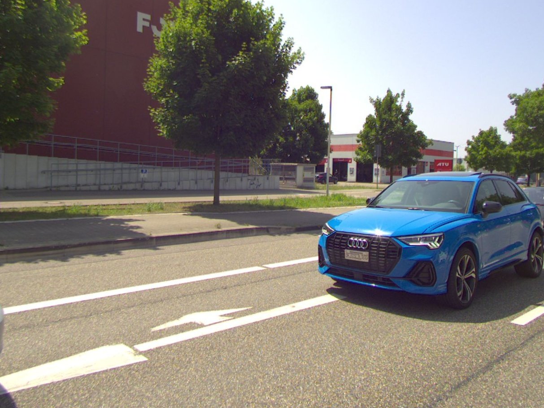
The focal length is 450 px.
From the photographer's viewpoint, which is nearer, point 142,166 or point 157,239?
point 157,239

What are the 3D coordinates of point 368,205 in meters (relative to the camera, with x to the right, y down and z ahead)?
(1.39, 0.02, 6.55)

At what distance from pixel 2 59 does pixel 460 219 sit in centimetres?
1151

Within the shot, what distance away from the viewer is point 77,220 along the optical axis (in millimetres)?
11112

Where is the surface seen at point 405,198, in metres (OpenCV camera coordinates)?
(2.24, -0.10, 7.66)

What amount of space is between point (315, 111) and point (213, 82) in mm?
27539

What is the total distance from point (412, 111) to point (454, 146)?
44375mm

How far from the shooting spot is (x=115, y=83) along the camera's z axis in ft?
83.4

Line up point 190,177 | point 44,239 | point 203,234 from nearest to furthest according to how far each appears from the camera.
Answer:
point 44,239 → point 203,234 → point 190,177

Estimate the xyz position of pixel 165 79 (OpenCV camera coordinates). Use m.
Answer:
(-3.90, -4.37, 15.84)

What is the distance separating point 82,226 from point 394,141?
35.8 meters

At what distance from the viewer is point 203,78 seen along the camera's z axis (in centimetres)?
1440

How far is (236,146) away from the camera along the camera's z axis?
611 inches

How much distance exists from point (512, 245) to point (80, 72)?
2367 cm

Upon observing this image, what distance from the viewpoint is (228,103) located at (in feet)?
47.7

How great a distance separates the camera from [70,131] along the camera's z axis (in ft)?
78.1

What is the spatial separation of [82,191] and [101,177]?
3.29 metres

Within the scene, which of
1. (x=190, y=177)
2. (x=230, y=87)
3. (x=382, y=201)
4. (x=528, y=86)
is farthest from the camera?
(x=528, y=86)

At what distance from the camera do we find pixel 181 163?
28974 millimetres

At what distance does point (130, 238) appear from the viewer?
9.40m

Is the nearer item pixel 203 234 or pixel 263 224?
pixel 203 234

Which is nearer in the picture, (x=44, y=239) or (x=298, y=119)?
(x=44, y=239)

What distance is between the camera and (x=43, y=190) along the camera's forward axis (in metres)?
20.0
